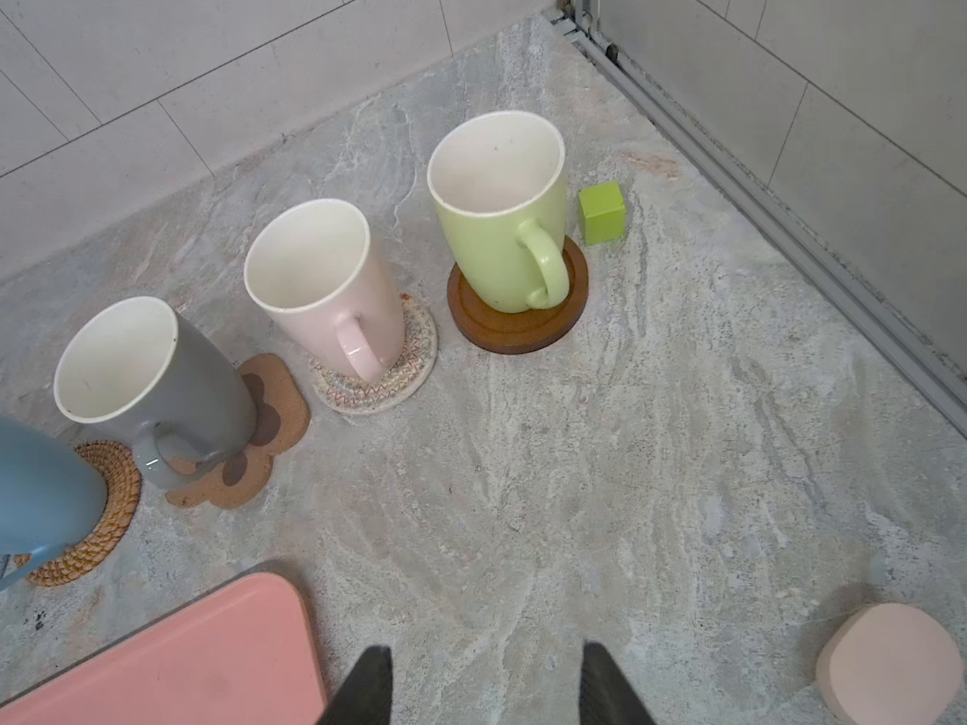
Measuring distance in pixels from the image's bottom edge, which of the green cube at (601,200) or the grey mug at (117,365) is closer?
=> the grey mug
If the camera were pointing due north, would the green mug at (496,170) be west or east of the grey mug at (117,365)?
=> east
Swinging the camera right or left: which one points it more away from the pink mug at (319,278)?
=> right
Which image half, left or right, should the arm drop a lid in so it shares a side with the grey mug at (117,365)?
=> left
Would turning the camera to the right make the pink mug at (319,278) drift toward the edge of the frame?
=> yes
